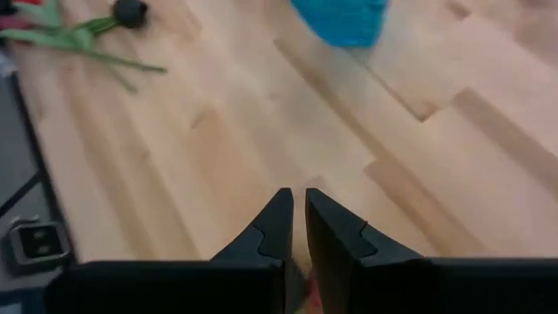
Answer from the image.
What's the camera's distance to the surface at (387, 24)?
Answer: 0.248 meters
How do the surface at (353, 44) and the surface at (105, 226) compare, which is closer to the camera?
Answer: the surface at (353, 44)
From the camera, how far is the surface at (163, 161)?
Answer: 0.309 meters
in the picture how much farther away the surface at (339, 105) is than the surface at (472, 243)
Answer: 0.054 meters
How far does the camera sit from the surface at (404, 249)?
Answer: 0.063 meters
Give me the direct distance from the surface at (353, 44) to the surface at (105, 226).
Answer: 0.325 meters
